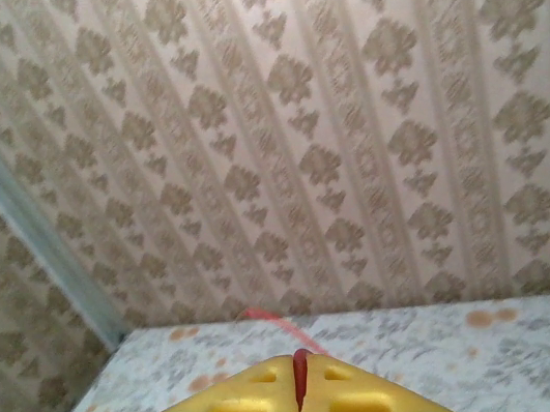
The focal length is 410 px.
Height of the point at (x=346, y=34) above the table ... 459 mm
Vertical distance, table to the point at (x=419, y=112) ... 334 mm
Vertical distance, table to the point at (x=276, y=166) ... 306 mm
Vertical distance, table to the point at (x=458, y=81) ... 361 mm
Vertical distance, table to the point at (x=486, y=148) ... 260 mm
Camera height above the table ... 518 mm
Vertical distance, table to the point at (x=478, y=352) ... 0 mm
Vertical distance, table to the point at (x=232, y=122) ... 394 mm
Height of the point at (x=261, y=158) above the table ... 326 mm
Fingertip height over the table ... 446 mm
